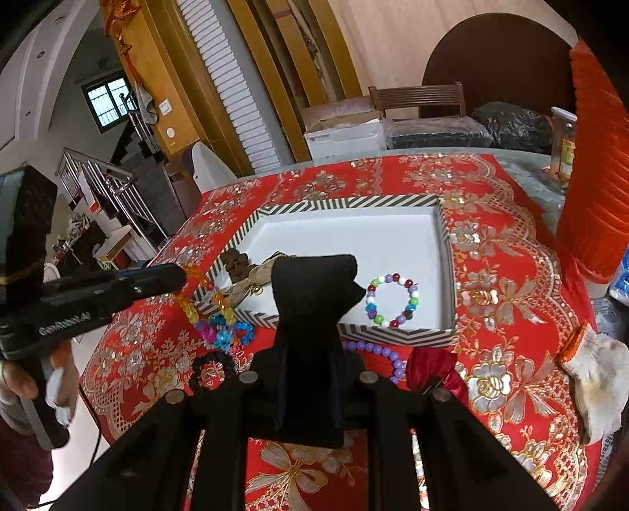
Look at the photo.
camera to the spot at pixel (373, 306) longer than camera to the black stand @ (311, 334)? yep
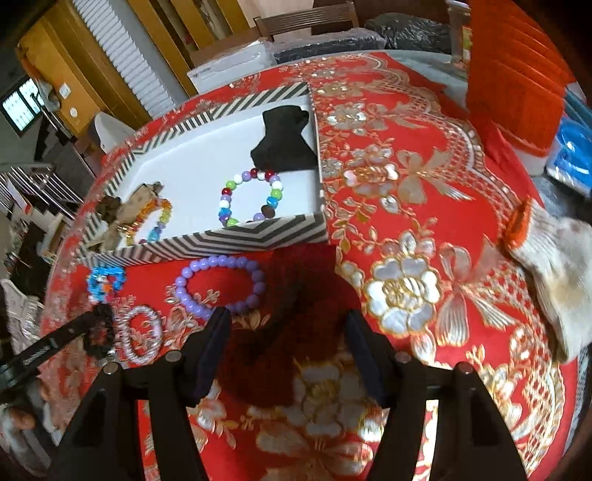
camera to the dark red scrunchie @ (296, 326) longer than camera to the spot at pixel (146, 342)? nope
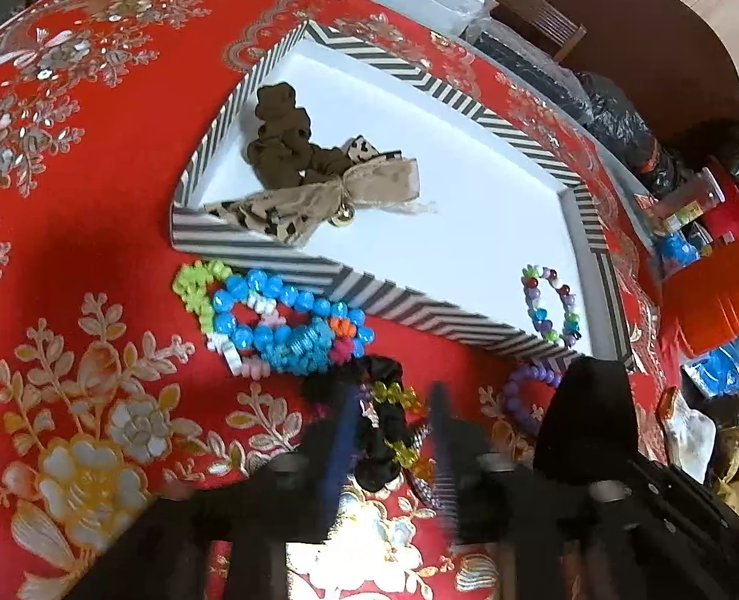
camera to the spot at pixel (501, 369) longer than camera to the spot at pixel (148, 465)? yep
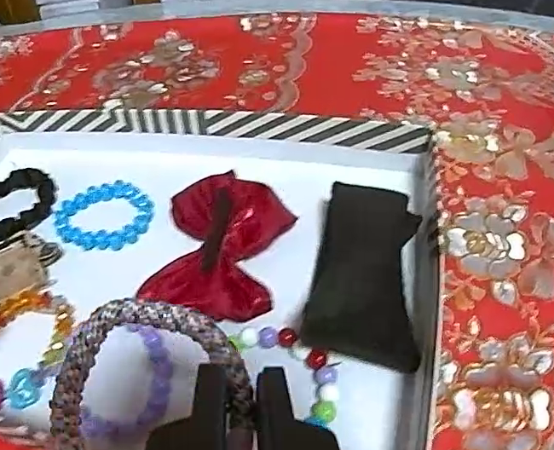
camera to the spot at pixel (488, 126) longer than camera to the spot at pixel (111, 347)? yep
